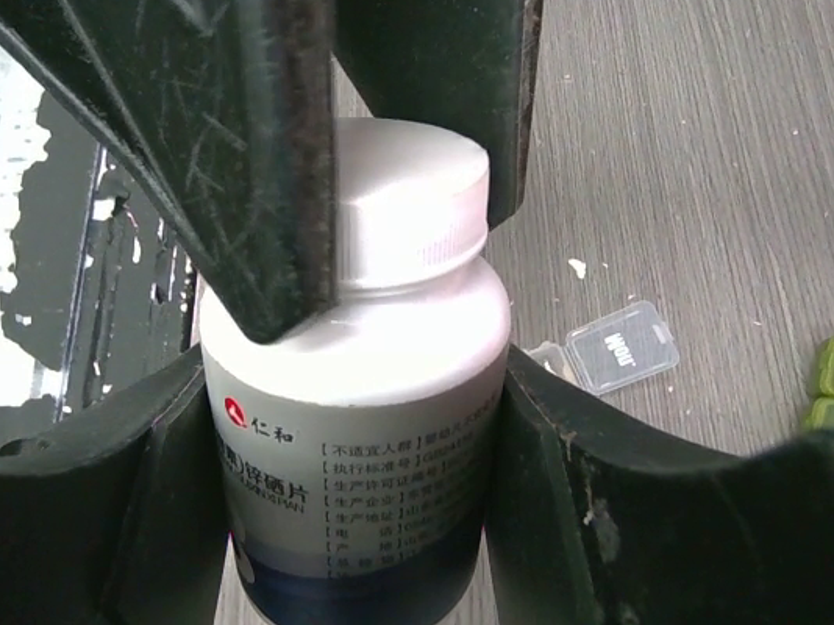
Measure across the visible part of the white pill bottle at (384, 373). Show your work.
Real span ≈ 4.7 cm
Endpoints: (205, 373), (505, 373)
Span in pixels = 505 - 205 = 300 px
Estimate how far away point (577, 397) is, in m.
0.094
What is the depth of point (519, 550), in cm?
9.5
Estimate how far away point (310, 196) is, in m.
0.066
